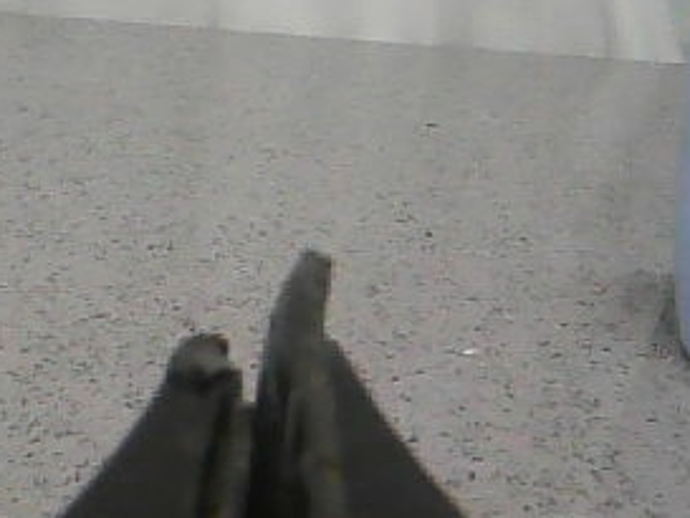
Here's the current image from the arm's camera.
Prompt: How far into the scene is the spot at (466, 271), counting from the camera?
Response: Approximately 450 mm.

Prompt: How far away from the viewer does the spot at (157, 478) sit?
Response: Approximately 88 mm.

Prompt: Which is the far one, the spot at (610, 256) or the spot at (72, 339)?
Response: The spot at (610, 256).

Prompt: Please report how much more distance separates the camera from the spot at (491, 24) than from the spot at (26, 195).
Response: Approximately 308 mm.

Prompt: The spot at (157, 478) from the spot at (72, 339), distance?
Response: Approximately 291 mm.

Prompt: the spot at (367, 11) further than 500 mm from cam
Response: Yes.

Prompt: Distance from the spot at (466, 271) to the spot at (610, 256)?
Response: Approximately 63 mm.

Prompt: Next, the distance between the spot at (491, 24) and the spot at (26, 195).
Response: Approximately 397 mm.

